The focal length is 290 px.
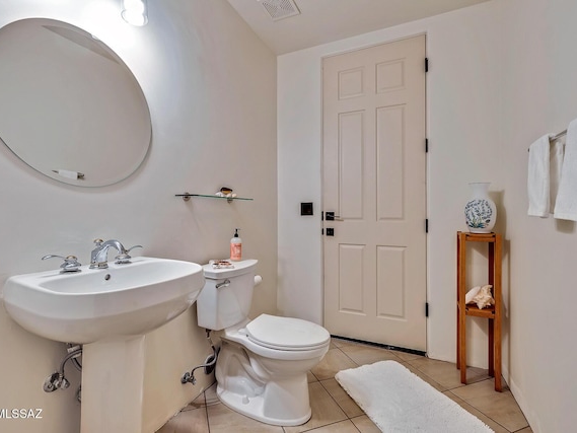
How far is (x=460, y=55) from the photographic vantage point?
2101mm

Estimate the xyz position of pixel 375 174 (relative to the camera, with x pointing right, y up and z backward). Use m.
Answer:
(0.68, 0.33, -2.34)

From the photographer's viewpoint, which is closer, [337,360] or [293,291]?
[337,360]

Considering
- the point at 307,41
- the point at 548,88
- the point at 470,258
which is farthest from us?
the point at 307,41

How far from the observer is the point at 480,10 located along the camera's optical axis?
2.04 meters

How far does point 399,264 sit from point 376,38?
1.77 meters

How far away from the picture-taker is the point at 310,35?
2.38 metres

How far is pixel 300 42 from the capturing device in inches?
96.7

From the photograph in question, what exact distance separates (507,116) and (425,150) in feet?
1.64

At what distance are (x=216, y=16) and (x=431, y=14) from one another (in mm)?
1524

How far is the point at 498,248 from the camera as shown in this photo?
1.80m

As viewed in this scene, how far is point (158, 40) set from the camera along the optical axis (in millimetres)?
1417

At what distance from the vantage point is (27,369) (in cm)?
91

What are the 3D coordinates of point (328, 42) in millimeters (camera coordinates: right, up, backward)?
(327, 1461, -2469)

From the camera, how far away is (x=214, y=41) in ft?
6.02

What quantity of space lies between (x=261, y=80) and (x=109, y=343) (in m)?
2.15

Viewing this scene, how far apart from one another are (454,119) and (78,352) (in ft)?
8.16

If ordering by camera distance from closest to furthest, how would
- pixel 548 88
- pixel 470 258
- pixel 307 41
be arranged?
pixel 548 88 → pixel 470 258 → pixel 307 41

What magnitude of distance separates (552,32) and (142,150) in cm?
187

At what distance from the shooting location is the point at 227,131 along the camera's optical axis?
1948 millimetres

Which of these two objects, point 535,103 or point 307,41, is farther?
point 307,41

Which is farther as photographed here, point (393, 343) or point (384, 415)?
point (393, 343)

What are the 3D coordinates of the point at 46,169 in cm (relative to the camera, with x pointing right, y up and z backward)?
(-83, 16, -98)
